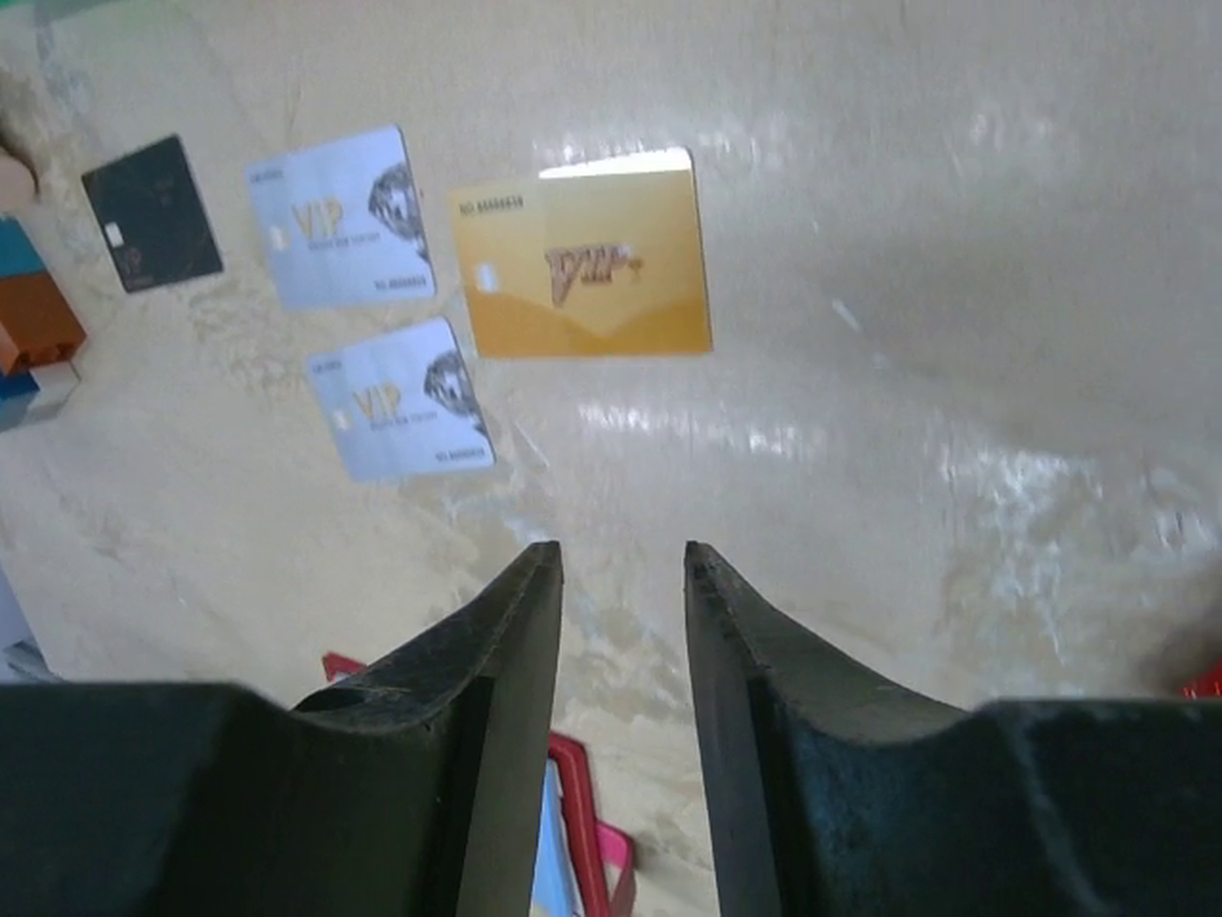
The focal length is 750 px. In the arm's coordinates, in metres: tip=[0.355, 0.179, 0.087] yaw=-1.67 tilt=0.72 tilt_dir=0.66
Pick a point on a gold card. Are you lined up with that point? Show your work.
Gold card: at (579, 256)
Where the gripper would land if lowered straight down: (762, 449)
Offset right in the picture ≈ -0.058 m
Offset up in the picture ≈ 0.048 m
Picture right, in the arm's axes = (cos(yaw), sin(yaw)) = (cos(-1.67), sin(-1.67)) = (-0.099, -0.995)
Picture up, in the arm's axes = (-sin(yaw), cos(yaw)) = (0.995, -0.099)
Move = offset right × picture right + offset up × picture up = -0.058 × (-0.099, -0.995) + 0.048 × (0.995, -0.099) = (0.054, 0.053) m
New position = tip + move = (0.355, 0.179) + (0.054, 0.053) = (0.409, 0.232) m
Distance to move = √(0.054² + 0.053²) = 0.076 m
Lined up (within 0.02 m)? 0.076 ≥ 0.02, so no
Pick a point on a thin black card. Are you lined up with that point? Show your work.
Thin black card: at (149, 214)
Where the gripper would land if lowered straight down: (762, 449)
Offset right in the picture ≈ -0.277 m
Offset up in the picture ≈ 0.056 m
Picture right, in the arm's axes = (cos(yaw), sin(yaw)) = (cos(-1.67), sin(-1.67)) = (-0.099, -0.995)
Picture up, in the arm's axes = (-sin(yaw), cos(yaw)) = (0.995, -0.099)
Move = offset right × picture right + offset up × picture up = -0.277 × (-0.099, -0.995) + 0.056 × (0.995, -0.099) = (0.083, 0.270) m
New position = tip + move = (0.355, 0.179) + (0.083, 0.270) = (0.438, 0.449) m
Distance to move = √(0.083² + 0.270²) = 0.282 m
Lined up (within 0.02 m)? 0.282 ≥ 0.02, so no
